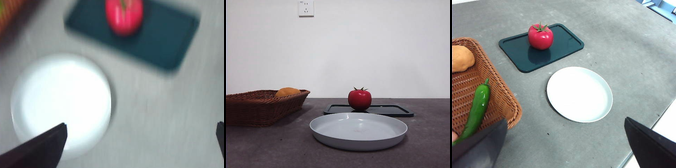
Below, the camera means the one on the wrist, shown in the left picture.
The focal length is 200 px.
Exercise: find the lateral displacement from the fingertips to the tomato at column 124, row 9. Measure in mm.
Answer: left by 31
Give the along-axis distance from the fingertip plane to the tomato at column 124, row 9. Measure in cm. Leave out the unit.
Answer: 28.5
